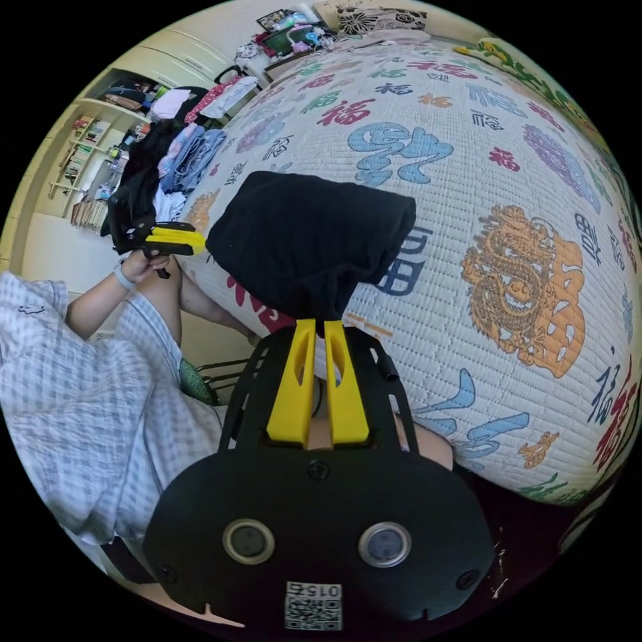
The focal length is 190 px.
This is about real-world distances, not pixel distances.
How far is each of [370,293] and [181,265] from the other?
1.678 feet

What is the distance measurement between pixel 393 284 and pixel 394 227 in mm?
54

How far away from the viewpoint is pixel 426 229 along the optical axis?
15.6cm

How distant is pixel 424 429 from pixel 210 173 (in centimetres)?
75.5

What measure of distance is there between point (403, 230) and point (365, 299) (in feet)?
0.259

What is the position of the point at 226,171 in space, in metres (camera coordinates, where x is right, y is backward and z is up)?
(-0.247, -0.346, 0.397)

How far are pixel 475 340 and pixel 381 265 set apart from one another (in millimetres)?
110

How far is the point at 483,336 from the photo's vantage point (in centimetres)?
12.8

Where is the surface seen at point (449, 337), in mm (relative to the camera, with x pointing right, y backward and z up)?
(112, -142, -10)

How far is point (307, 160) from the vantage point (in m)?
0.229

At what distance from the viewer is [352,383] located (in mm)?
77

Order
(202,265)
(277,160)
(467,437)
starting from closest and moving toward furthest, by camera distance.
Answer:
(467,437), (277,160), (202,265)

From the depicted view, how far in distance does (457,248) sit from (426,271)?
41 mm

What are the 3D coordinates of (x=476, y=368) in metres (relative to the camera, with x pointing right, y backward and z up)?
(0.135, -0.128, -0.036)

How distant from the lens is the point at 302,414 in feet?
0.214

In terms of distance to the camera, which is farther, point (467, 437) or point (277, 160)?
point (277, 160)

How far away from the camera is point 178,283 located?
44.3 cm

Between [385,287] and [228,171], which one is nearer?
[385,287]

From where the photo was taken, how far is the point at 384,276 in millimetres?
173

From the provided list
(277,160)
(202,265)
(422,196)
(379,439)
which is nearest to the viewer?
(379,439)

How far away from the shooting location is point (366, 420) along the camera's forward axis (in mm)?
63

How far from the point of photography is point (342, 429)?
0.198 feet
